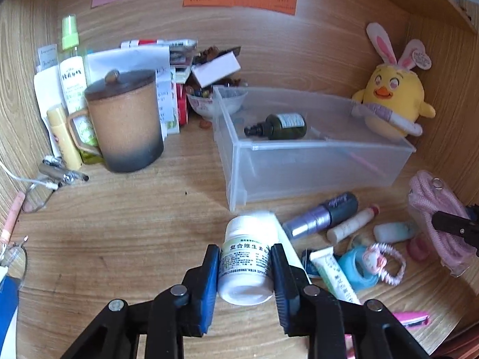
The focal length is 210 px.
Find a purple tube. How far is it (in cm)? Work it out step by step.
Pixel: (324, 212)
Edges: (316, 206), (327, 229)
Size in the image = sqrt((327 - 316)^2 + (229 - 206)^2) = 25 px
Real size ≈ 2.4 cm
Distance = focal length * real size / size in the image = 210 * 2.4 / 25 = 20.2 cm
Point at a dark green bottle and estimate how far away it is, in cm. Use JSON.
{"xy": [276, 127], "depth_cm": 27.5}
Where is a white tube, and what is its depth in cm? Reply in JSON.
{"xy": [332, 274], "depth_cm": 15.0}
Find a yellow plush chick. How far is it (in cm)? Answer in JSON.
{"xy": [397, 102], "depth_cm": 30.8}
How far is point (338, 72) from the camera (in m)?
0.384
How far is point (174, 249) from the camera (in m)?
0.174
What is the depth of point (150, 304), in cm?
6.9
